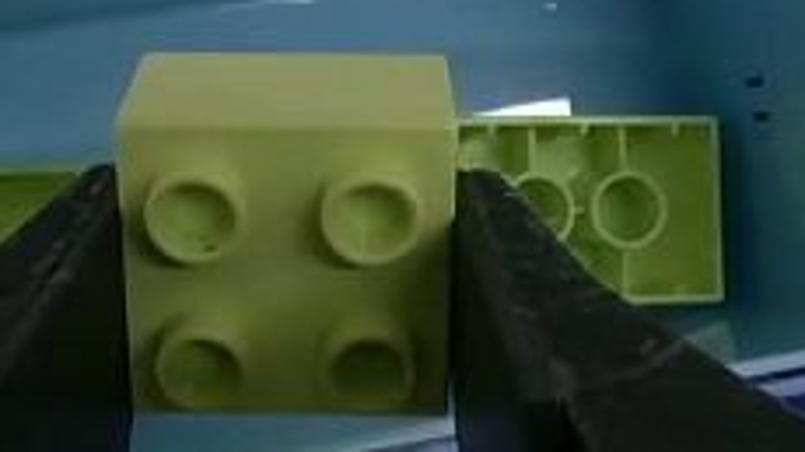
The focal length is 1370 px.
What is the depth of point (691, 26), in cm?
24.6
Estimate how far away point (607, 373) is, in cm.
8.9
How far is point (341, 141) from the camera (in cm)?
12.9
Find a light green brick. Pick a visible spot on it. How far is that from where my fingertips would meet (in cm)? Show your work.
Where the fingertips would meet: at (288, 200), depth: about 14.9 cm
Light green brick: at (288, 180), depth: about 13.0 cm
Forward = object depth - fingertip depth = 13.0 - 14.9 = -1.9 cm
Right of the fingertips: about 0.1 cm
Down from the fingertips: about -0.4 cm
Distance = sqrt(forward^2 + right^2 + down^2) = sqrt((-1.9)^2 + 0.1^2 + (-0.4)^2) = 1.9 cm
